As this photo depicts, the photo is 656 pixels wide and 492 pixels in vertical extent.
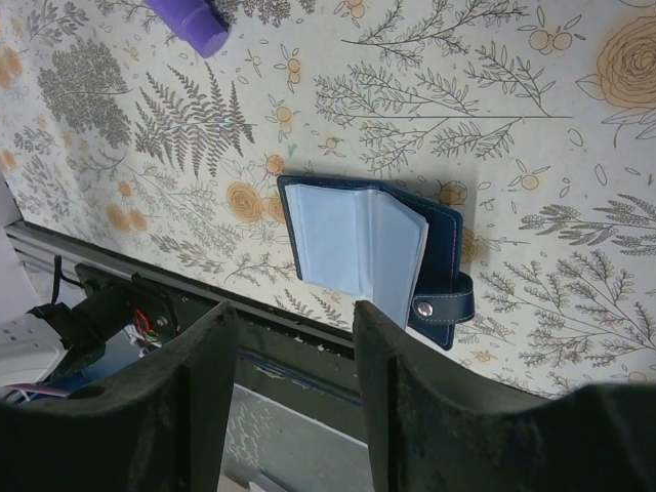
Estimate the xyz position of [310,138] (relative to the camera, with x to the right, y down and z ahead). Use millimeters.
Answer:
(-14, -79, 328)

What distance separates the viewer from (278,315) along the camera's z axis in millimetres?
455

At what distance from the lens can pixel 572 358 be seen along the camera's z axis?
31.2cm

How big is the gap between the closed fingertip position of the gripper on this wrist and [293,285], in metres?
0.270

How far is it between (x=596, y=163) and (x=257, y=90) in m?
0.225

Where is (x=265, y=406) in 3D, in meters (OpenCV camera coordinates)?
(-0.079, 0.204, 0.555)

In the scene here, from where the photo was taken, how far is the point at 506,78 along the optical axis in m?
0.247

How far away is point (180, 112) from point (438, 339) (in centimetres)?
28.1

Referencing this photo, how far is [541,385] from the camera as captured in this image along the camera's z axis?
33.5 centimetres

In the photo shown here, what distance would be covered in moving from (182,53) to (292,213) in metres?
0.154

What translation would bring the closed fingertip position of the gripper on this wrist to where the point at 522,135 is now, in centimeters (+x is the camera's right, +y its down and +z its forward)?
(12.0, -8.2, 10.9)

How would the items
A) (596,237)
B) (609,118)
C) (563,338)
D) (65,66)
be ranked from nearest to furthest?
1. (609,118)
2. (596,237)
3. (563,338)
4. (65,66)

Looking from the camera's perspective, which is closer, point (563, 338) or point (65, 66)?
point (563, 338)

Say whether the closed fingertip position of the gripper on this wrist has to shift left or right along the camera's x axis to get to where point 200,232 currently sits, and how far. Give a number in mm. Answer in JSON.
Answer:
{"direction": "left", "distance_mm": 121}

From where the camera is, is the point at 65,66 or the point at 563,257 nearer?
the point at 563,257

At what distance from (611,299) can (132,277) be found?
503 millimetres

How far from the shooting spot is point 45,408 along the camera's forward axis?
0.038 meters

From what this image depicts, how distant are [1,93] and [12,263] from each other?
35.4 centimetres

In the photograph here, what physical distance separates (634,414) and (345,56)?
0.284m

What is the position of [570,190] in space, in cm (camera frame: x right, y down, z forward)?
(13.7, -3.2, 26.0)

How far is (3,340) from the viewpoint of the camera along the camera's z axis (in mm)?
409

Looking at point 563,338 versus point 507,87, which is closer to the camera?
point 507,87

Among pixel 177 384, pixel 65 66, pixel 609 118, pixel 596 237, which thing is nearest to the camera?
pixel 177 384

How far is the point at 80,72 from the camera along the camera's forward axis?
42.0cm

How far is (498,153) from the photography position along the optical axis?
10.57 inches

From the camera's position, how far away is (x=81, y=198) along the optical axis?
0.538 m

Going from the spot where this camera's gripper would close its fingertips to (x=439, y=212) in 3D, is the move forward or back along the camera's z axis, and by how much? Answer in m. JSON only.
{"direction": "forward", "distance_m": 0.123}
